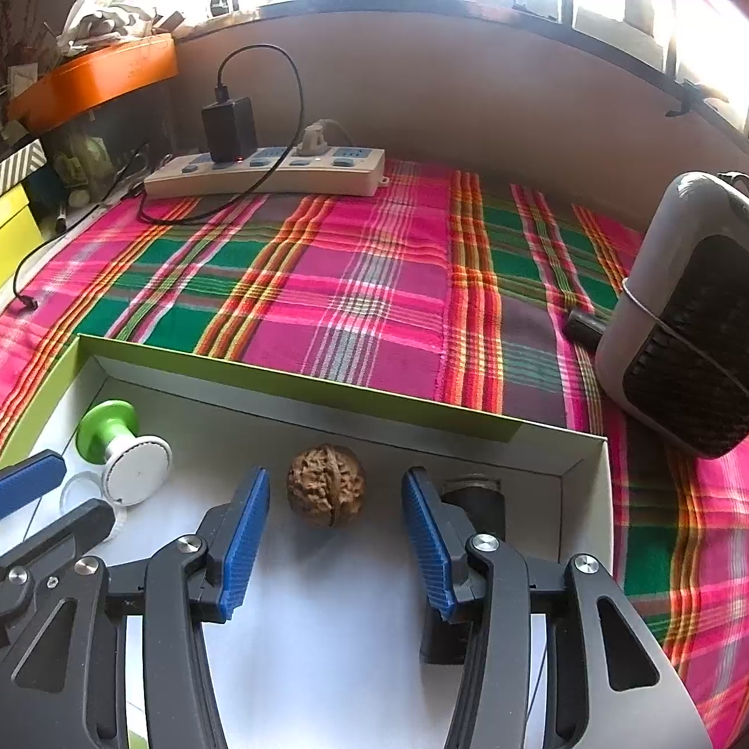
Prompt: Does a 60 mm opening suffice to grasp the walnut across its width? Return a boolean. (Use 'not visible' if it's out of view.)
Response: True

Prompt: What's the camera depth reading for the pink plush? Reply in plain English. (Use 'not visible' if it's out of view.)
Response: not visible

